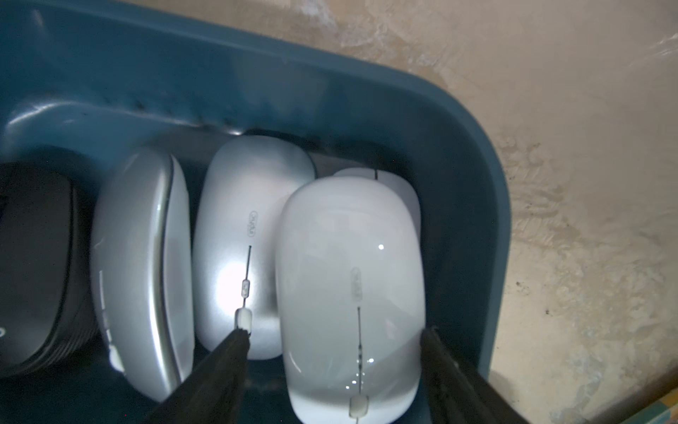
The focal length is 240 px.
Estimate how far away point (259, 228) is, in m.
0.112
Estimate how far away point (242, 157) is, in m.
0.118
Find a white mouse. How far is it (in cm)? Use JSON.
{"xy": [349, 272], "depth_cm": 8.9}
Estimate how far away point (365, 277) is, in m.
0.089
